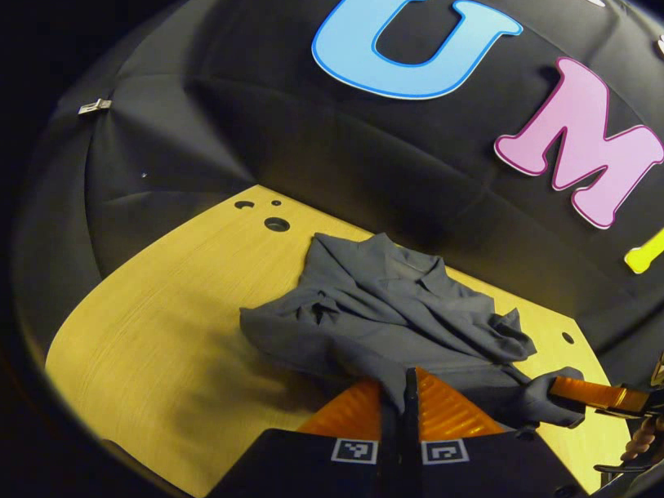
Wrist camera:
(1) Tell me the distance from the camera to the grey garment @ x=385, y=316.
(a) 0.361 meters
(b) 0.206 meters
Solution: a
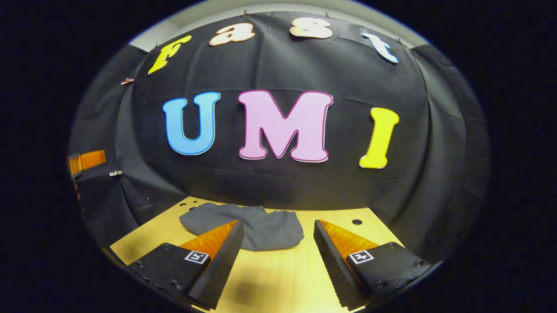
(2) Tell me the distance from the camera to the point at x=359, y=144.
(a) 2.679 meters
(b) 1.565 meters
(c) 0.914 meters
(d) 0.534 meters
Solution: d
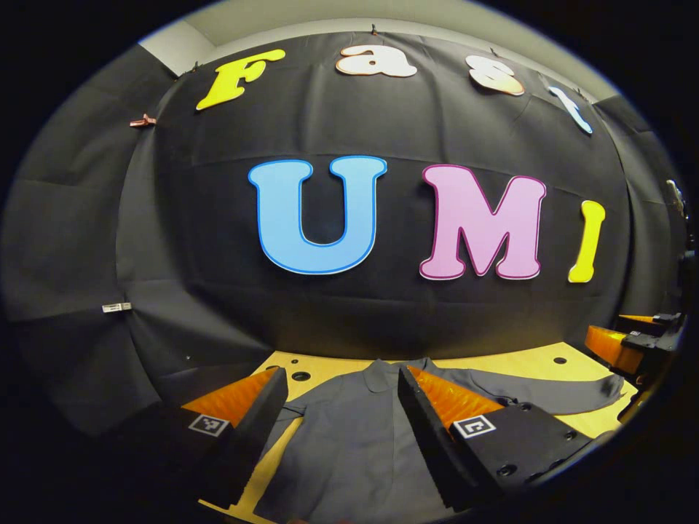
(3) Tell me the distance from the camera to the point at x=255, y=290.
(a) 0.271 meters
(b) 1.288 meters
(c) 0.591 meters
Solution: c
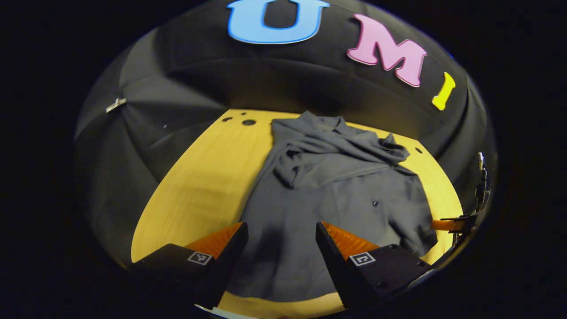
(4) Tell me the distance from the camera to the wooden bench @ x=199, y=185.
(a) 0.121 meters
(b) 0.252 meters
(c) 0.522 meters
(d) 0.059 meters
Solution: b
